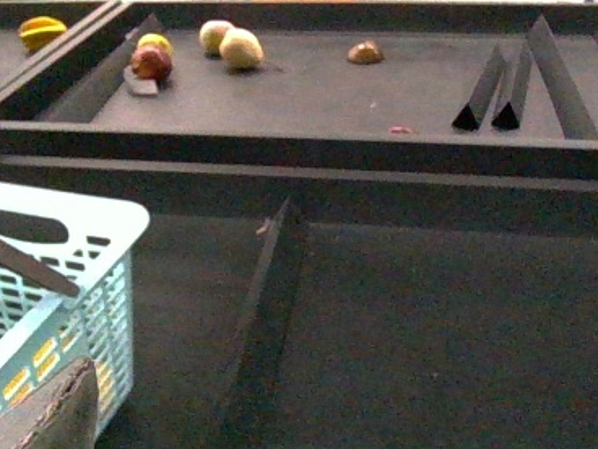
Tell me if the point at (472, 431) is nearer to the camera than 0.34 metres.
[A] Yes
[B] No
B
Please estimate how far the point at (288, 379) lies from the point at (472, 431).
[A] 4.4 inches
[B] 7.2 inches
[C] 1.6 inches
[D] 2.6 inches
B
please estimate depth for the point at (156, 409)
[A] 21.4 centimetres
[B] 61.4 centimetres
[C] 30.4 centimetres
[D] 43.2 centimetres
B
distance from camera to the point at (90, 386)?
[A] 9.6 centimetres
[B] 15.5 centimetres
A
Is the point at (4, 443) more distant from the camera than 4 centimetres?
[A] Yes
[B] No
A
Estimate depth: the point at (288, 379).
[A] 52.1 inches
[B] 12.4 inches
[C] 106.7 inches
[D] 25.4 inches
D
